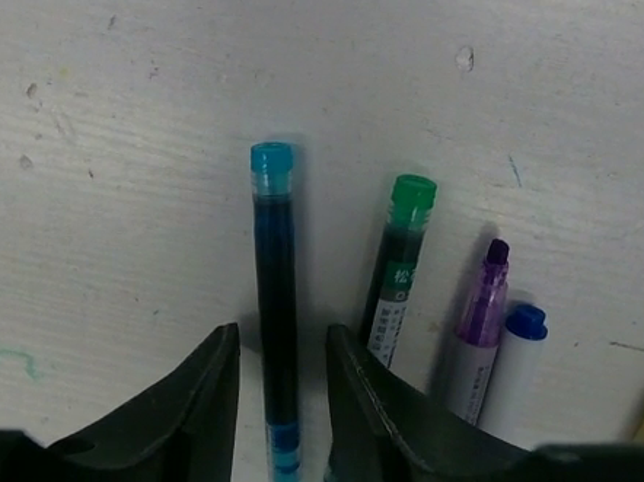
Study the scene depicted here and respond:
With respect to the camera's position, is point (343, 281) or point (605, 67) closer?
point (605, 67)

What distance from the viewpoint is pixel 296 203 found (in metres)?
0.138

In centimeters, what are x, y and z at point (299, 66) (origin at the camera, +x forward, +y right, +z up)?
(12.6, -0.5, 3.9)

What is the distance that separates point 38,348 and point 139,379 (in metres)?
0.031

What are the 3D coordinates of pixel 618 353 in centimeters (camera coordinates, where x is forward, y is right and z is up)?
(14.6, 7.4, -2.8)

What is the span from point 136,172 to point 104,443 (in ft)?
0.260

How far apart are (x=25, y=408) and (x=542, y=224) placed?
15.7 cm

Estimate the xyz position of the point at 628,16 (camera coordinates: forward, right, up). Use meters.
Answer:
(0.118, 0.061, 0.045)

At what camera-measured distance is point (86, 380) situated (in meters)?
0.165

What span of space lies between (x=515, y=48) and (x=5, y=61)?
11.6 centimetres

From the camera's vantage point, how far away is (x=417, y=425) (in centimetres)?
8.5

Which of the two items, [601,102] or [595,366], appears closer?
[601,102]

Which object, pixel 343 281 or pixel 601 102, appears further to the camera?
pixel 343 281

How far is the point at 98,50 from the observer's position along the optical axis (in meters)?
0.128

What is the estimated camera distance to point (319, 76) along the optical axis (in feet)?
0.415

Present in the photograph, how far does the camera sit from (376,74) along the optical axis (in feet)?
0.412

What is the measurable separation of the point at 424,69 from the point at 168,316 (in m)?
0.091

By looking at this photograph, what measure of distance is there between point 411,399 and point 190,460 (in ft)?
0.125

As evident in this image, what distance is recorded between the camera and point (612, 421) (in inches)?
6.07

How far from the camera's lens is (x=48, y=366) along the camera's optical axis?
16.4 centimetres

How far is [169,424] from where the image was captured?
0.083 m
